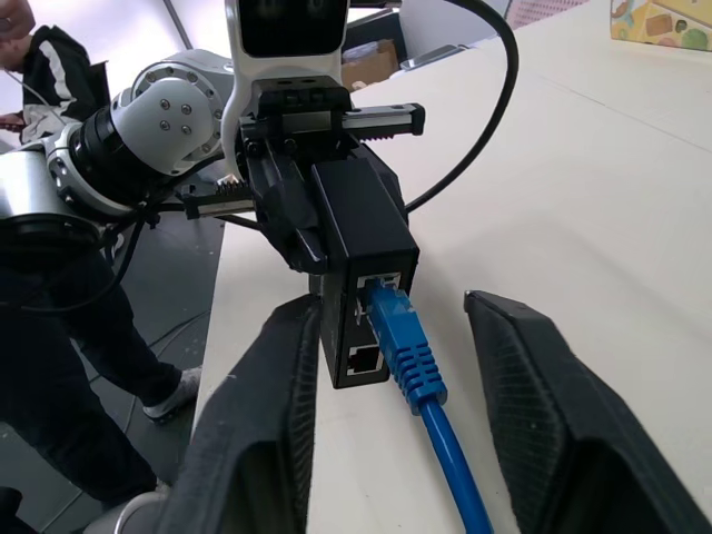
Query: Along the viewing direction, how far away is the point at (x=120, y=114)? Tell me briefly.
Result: 233 mm or so.
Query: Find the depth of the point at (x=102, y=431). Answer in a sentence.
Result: Its depth is about 821 mm.
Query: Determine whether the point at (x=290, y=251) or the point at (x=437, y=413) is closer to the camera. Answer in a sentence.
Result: The point at (x=437, y=413) is nearer.
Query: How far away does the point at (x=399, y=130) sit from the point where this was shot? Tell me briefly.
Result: Roughly 173 mm from the viewpoint.
